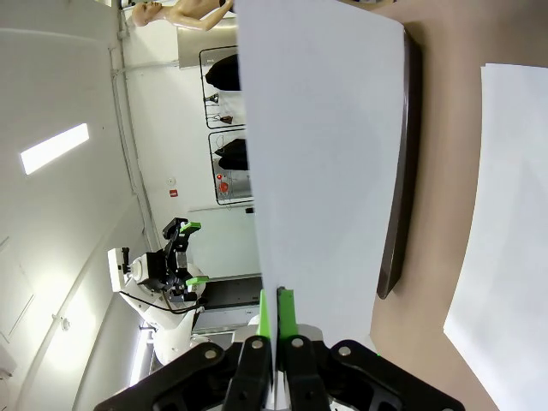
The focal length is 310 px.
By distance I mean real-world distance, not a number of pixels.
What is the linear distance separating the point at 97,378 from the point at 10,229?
154.9 cm

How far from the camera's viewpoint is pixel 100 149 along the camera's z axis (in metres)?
3.060

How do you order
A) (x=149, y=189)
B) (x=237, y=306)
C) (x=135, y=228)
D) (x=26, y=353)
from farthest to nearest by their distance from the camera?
(x=237, y=306) > (x=149, y=189) > (x=135, y=228) > (x=26, y=353)

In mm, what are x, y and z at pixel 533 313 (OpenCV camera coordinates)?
(208, 80, 178)

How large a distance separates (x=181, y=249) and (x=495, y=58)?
0.541m

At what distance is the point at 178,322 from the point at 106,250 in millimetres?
2804

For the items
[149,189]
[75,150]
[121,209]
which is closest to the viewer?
[75,150]

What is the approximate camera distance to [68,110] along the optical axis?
2.358m

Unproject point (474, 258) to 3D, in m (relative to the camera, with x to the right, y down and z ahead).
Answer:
(0.197, 0.043, 0.261)

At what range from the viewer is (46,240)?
1938mm

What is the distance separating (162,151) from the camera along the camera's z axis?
408.9cm

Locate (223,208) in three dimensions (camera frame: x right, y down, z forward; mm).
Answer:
(-791, -94, 4645)

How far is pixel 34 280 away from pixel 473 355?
7.968ft

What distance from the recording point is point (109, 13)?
2939mm

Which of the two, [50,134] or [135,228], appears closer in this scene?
[50,134]

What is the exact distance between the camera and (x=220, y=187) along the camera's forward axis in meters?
4.477

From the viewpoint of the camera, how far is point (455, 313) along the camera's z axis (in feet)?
0.967

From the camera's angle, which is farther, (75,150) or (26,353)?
(75,150)

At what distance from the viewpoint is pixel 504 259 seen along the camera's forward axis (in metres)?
0.218

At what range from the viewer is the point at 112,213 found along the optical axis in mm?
3260

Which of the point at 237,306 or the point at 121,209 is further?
the point at 237,306

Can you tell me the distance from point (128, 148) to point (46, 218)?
6.725 feet

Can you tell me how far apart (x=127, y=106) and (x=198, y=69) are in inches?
43.21
